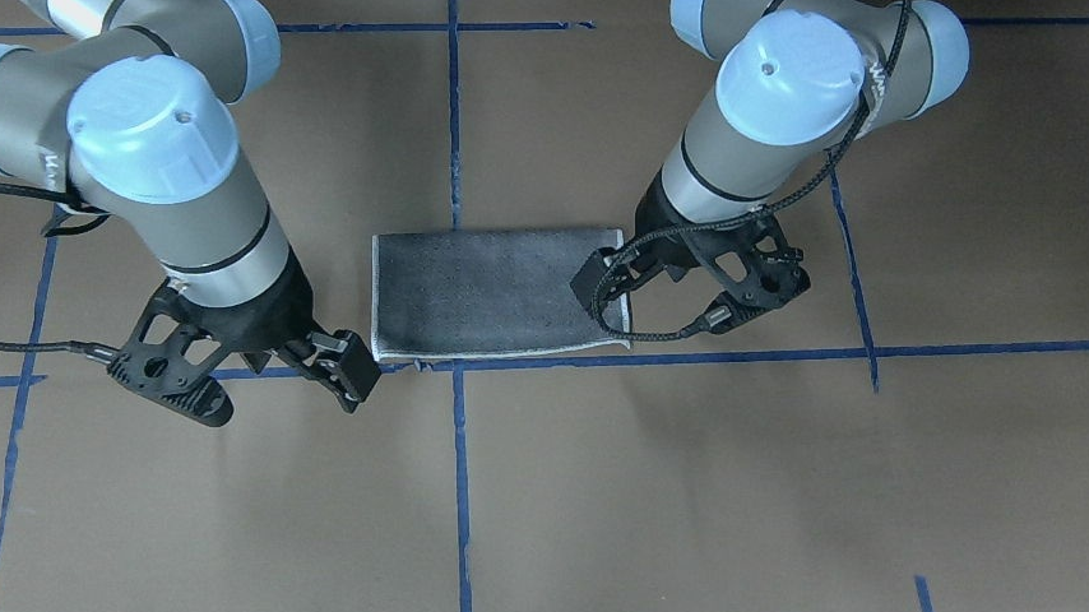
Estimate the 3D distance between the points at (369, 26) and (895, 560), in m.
0.762
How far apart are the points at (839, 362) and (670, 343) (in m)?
0.165
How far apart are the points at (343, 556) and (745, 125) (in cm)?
49.9
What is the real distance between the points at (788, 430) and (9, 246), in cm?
76.8
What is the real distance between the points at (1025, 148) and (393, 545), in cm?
78.7
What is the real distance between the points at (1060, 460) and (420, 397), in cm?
59.8
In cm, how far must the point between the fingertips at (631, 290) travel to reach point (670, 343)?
9.2
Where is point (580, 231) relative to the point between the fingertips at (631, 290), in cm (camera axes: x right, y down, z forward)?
-3.9, -5.6, 9.0
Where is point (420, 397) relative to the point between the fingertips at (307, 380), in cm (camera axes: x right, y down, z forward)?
8.1, 2.9, 10.0
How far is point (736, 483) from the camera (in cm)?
80.1
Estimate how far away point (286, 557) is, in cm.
75.7
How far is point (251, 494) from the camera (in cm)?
78.0
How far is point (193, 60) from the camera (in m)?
0.583
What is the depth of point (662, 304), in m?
0.873
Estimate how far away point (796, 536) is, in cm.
78.3
